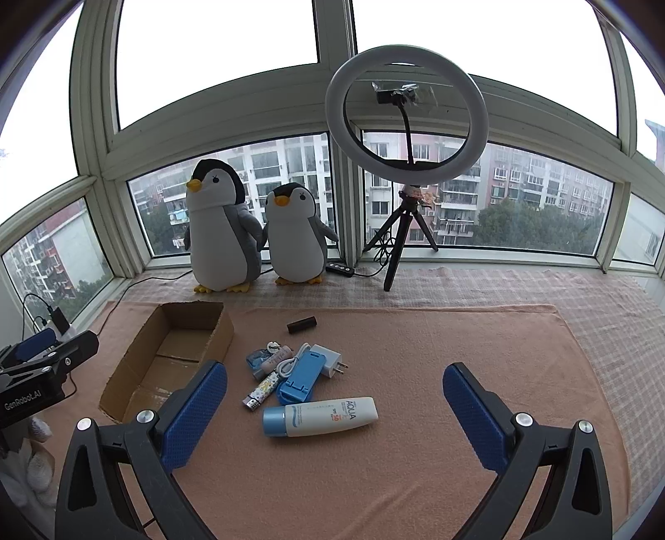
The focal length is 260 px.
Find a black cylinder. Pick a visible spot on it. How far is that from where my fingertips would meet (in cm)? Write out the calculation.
Where the fingertips would meet: pixel (336, 358), depth ≈ 12.9 cm
Black cylinder: pixel (302, 324), depth ≈ 44.3 cm
Forward = object depth - fingertip depth = 44.3 - 12.9 = 31.4 cm
Right of the fingertips ≈ -5.6 cm
Down from the fingertips ≈ 2.7 cm
Straight-line distance = √(forward² + right² + down²) = √(31.4² + (-5.6)² + 2.7²) = 32.0 cm
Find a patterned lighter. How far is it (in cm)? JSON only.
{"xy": [261, 391], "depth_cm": 33.6}
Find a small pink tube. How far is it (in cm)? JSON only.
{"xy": [274, 359], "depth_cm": 37.4}
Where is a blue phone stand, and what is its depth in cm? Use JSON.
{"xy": [299, 376], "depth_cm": 34.2}
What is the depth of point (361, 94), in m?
0.370
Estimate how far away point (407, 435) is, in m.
0.277
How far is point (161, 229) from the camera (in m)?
0.667
